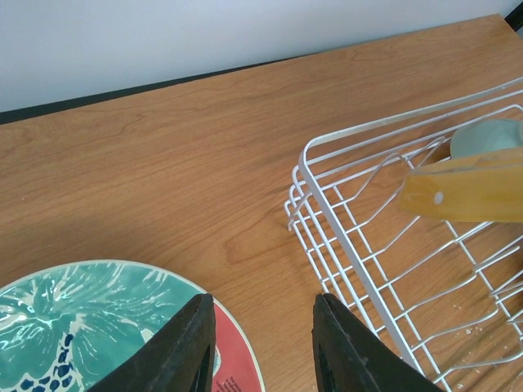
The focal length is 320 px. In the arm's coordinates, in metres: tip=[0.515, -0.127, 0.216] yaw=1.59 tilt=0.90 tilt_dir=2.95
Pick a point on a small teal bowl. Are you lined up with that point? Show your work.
Small teal bowl: at (489, 135)
Going straight down, the gripper lands at: (202, 335)
Offset right in the picture ~ 0.300 m
Offset up in the picture ~ 0.209 m
Picture right, in the arm's axes = (cos(yaw), sin(yaw)) = (cos(1.59), sin(1.59)) = (-0.019, 1.000)
Picture up, in the arm's axes = (-sin(yaw), cos(yaw)) = (-1.000, -0.019)
Move = offset right * picture right + offset up * picture up = 0.300 * (-0.019, 1.000) + 0.209 * (-1.000, -0.019) = (-0.215, 0.296) m
Goal = tip + move = (0.515, -0.127) + (-0.215, 0.296) = (0.300, 0.169) m
Distance to move = sqrt((-0.215)**2 + 0.296**2) = 0.366 m
Lined up (within 0.02 m)? 0.366 >= 0.02, so no
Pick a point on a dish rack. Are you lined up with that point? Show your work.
Dish rack: at (435, 286)
Going straight down, the gripper lands at: (202, 335)
Offset right in the picture ~ 0.247 m
Offset up in the picture ~ 0.051 m
Picture right, in the arm's axes = (cos(yaw), sin(yaw)) = (cos(1.59), sin(1.59)) = (-0.019, 1.000)
Picture up, in the arm's axes = (-sin(yaw), cos(yaw)) = (-1.000, -0.019)
Move = offset right * picture right + offset up * picture up = 0.247 * (-0.019, 1.000) + 0.051 * (-1.000, -0.019) = (-0.056, 0.246) m
Goal = tip + move = (0.515, -0.127) + (-0.056, 0.246) = (0.459, 0.119) m
Distance to move = sqrt((-0.056)**2 + 0.246**2) = 0.252 m
Lined up (within 0.02 m)? 0.252 >= 0.02, so no
